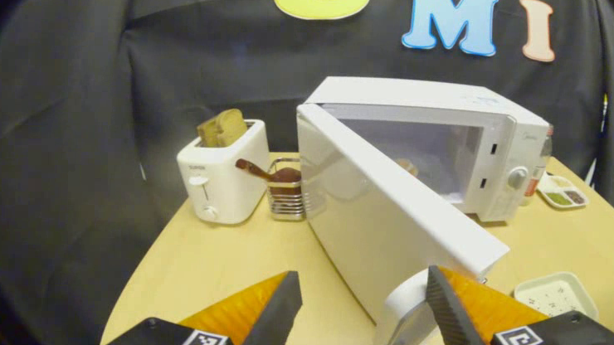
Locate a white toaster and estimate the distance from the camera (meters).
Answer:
(222, 171), 0.464 meters

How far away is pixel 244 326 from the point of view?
0.090 metres

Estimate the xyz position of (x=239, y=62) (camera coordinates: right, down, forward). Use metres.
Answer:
(-0.228, -0.381, 0.747)

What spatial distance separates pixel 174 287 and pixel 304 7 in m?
0.862

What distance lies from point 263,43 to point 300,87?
203 mm

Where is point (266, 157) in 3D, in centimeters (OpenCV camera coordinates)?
(-10.2, -4.0, 65.4)

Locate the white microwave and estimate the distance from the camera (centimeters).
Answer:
[484,134], 36.4 centimeters

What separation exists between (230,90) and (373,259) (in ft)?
2.424

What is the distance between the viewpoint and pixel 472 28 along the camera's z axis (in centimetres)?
65.0

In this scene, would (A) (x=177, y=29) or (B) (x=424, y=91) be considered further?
(A) (x=177, y=29)

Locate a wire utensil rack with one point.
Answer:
[285, 191]

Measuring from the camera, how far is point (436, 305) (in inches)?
4.38

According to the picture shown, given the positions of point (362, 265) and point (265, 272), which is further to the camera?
point (265, 272)

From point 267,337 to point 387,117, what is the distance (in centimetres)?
37.1

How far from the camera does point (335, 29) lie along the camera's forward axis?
0.703 metres

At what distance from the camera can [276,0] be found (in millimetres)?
648

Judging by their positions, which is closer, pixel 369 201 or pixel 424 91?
pixel 369 201

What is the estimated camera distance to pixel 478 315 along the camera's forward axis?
7.6 cm

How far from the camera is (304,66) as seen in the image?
762 millimetres

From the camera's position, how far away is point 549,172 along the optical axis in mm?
548
